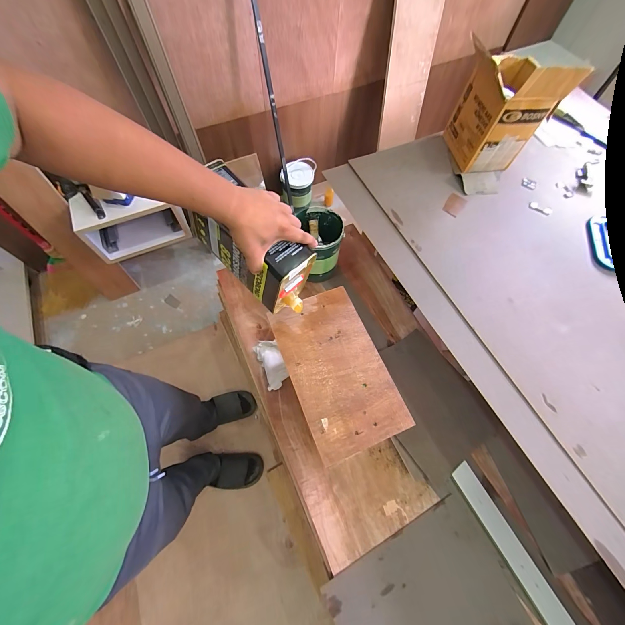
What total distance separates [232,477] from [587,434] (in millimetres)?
1049

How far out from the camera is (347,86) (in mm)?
1335

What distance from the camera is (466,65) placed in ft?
4.804

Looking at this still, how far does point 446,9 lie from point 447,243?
117.1cm

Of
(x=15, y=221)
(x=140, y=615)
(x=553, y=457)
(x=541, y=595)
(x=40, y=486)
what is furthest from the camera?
(x=15, y=221)

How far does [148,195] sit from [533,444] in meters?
0.865

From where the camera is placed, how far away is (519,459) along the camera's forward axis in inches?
32.65

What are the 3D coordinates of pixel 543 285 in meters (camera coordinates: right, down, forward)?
(0.640, -0.076, 0.809)

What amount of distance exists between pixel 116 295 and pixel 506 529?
173.3cm

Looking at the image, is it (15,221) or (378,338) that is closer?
(378,338)

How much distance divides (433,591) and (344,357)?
2.101ft

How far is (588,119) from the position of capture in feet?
3.612

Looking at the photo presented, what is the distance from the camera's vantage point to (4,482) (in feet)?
0.633

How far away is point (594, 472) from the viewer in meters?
0.630

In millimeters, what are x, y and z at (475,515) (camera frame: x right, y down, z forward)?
(437, 546, 784)

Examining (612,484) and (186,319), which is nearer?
(612,484)

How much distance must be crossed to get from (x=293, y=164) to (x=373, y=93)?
1.596ft

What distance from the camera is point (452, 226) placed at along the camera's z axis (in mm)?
889

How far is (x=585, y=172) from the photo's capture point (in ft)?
3.207

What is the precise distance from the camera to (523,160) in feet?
3.272

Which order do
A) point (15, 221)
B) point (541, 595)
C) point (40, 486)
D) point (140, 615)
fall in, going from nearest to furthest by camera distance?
point (40, 486)
point (541, 595)
point (140, 615)
point (15, 221)

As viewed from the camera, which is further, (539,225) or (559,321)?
(539,225)

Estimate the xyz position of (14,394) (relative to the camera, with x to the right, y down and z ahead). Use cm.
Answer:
(-21.7, 6.0, 21.3)
